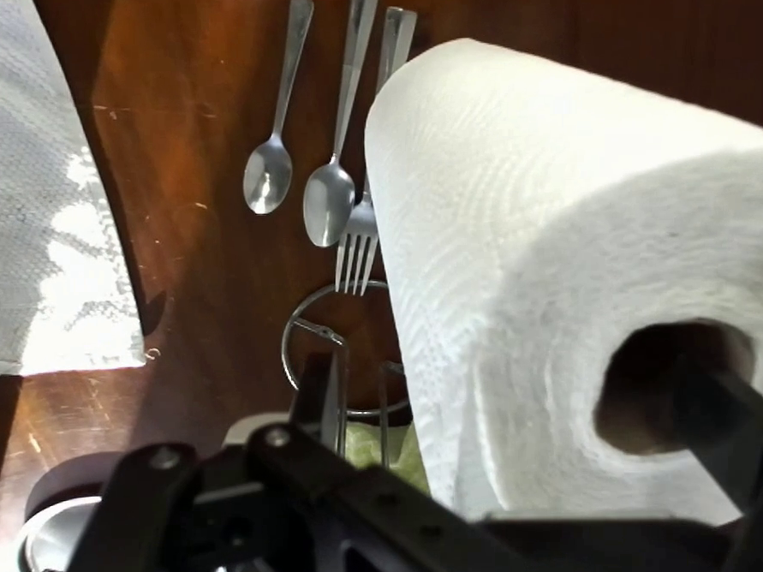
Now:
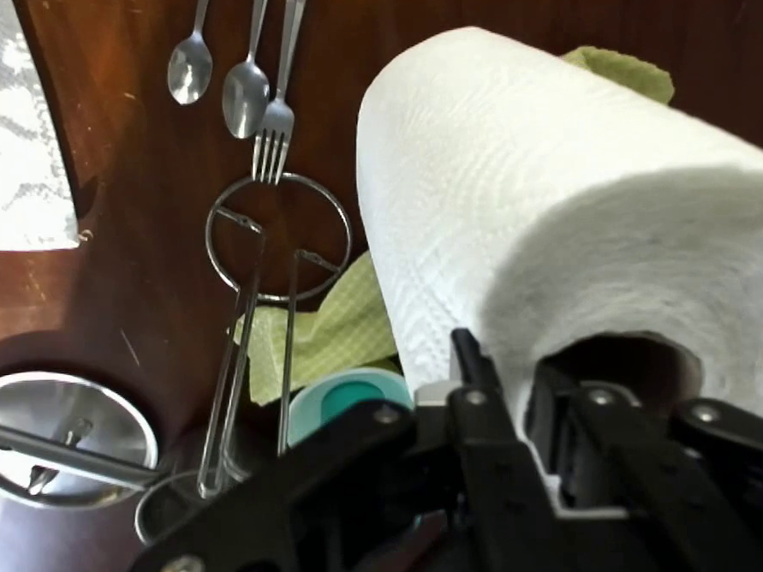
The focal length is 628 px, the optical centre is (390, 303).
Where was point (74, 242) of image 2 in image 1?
[139, 361]
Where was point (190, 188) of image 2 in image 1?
[266, 300]
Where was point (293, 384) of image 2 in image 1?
hidden
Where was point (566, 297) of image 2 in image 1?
moved
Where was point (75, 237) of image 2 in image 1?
[141, 356]
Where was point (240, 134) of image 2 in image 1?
[322, 243]
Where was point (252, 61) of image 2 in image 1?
[336, 163]
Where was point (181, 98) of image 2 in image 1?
[259, 209]
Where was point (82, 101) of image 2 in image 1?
[150, 214]
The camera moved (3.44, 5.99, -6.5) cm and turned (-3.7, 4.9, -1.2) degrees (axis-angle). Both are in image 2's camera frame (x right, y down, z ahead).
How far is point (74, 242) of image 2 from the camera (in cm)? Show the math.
Match in image 1: (139, 361)
Lens distortion: small
Without the rotation = (139, 361) rotated by (3.7, -4.9, 1.2) degrees = (75, 316)
Shift in y = 316 - 242 = 74 px
Pixels from centre = 316 - 303 = 13 px
Depth = (focal length × move down - pixels from centre × move ahead) / shift = (628 × 5.99 - 13 × (-6.5)) / 74 = (3761.72 - (-84.5)) / 74 = 3846.22 / 74 = 52.0 cm
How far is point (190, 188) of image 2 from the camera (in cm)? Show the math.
Match in image 1: (266, 300)
Lens distortion: small
Without the rotation = (266, 300) rotated by (3.7, -4.9, 1.2) degrees = (209, 256)
Shift in y = 256 - 188 = 68 px
Pixels from centre = 256 - 303 = -47 px
Depth = (focal length × move down - pixels from centre × move ahead) / shift = (628 × 5.99 - (-47) × (-6.5)) / 68 = (3761.72 - 305.5) / 68 = 3456.22 / 68 = 50.8 cm
